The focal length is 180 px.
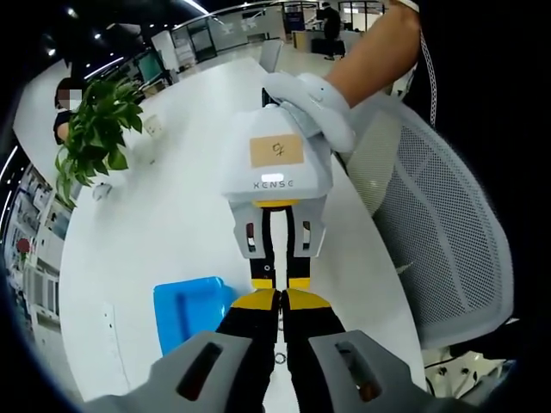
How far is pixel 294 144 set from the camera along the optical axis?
8.4 cm

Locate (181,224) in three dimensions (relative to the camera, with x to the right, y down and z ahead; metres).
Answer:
(-0.193, 0.035, 0.320)

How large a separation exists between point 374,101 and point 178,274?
46.1 centimetres

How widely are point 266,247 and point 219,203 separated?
0.201 meters

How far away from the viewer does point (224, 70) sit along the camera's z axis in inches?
36.84

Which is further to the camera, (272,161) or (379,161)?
(379,161)

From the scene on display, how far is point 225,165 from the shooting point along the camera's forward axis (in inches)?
3.34

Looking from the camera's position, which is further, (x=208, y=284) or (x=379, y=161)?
(x=379, y=161)

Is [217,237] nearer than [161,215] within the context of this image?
Yes

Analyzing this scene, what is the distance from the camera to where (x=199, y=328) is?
21.4cm

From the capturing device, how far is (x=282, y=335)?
0.666 feet

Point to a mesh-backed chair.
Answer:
(430, 223)

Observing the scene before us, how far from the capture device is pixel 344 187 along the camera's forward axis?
31.7 centimetres

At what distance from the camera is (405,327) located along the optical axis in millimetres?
174

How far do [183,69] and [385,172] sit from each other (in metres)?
6.706

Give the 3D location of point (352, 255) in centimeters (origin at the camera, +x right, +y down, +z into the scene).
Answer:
(11.0, 7.2, 25.1)

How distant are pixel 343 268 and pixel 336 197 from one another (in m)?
0.125

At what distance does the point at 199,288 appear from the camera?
0.733 ft
